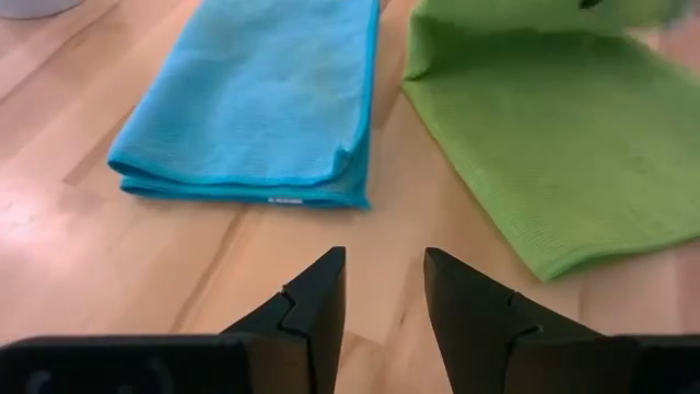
distance from fingertips to the blue towel @ x=246, y=130: 15.5 cm
the green towel @ x=558, y=109 offset from fingertips: right: 13.3 cm / up: 3.1 cm / forward: 15.8 cm
